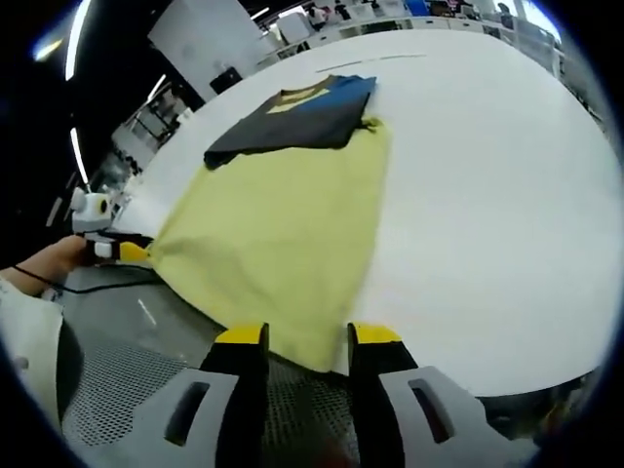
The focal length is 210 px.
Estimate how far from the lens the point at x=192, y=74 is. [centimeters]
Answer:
205.9 cm.
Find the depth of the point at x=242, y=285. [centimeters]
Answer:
17.1 cm.
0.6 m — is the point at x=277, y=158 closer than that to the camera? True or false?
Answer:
True.
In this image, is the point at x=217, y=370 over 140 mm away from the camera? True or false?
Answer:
False.
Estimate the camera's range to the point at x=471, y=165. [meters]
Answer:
0.128 m.
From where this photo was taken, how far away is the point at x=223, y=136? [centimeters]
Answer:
36.8 cm.
